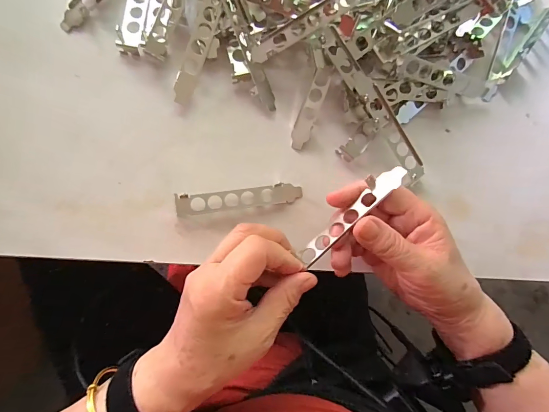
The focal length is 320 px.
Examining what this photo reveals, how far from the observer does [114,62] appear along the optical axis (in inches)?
11.75

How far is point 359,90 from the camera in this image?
30.0 centimetres

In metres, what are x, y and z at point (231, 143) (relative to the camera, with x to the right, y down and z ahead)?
(-0.042, -0.060, 0.310)

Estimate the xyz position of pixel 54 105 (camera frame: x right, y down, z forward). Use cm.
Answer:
(-19.9, -9.1, 28.7)

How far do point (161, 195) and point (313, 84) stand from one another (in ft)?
0.591

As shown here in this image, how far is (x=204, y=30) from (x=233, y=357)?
27.6 cm

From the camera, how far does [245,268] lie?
215 millimetres

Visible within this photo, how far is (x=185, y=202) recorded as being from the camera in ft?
0.943

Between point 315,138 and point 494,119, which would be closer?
point 315,138

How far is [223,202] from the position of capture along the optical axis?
11.63 inches

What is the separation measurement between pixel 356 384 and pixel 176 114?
1.055ft

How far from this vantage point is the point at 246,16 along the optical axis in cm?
30.4

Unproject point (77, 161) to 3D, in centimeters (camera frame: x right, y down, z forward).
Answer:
(-17.7, -4.0, 28.4)

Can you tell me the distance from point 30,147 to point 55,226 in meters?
0.074

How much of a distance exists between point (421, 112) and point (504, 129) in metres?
0.098

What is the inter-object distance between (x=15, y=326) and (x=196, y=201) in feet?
2.039

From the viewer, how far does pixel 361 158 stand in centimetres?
32.2

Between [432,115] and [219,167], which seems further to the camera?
[432,115]

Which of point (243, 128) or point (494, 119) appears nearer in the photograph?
point (243, 128)

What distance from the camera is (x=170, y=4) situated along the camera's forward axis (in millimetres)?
289

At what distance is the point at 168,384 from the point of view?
0.718ft
